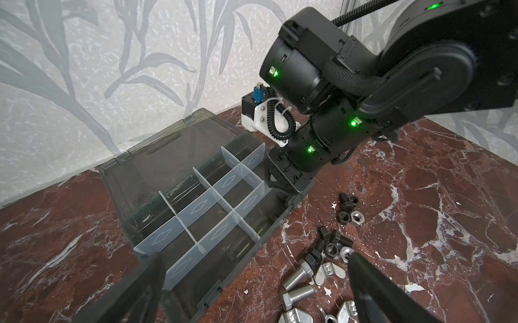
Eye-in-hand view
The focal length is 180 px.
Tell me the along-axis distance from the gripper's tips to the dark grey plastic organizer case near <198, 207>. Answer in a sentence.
Along where the gripper points, the separation between its tips and the dark grey plastic organizer case near <198, 207> is 20.6cm.
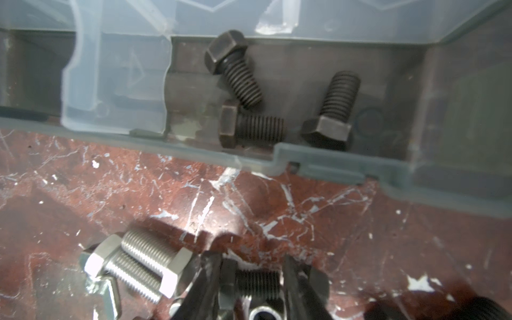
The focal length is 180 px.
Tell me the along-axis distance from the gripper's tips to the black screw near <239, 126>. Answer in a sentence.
Along where the gripper points, the separation between its tips and the black screw near <239, 126> is 2.7cm.
